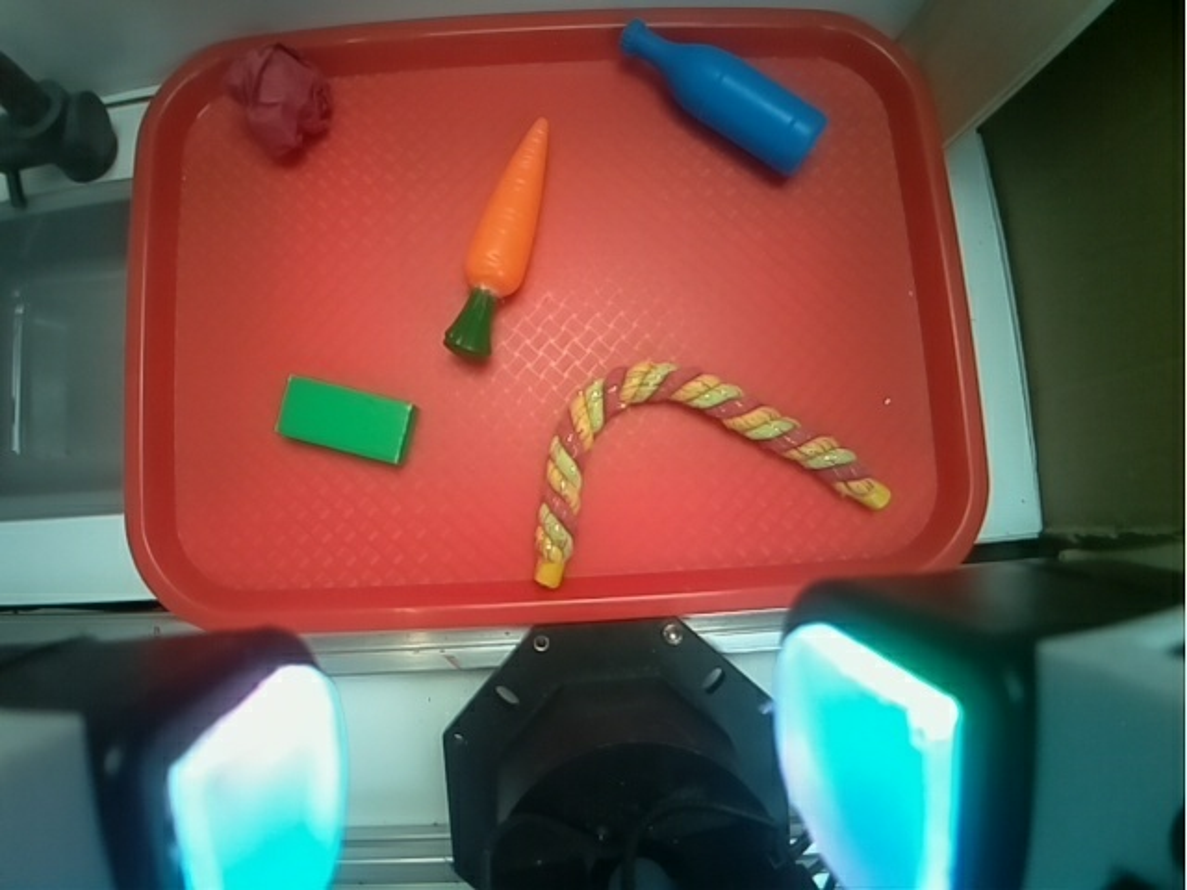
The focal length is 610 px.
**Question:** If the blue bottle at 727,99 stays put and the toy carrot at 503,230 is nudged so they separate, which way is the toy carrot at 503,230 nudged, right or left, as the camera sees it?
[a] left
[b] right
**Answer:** [a] left

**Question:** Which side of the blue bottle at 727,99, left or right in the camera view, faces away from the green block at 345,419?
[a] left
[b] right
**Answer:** [b] right

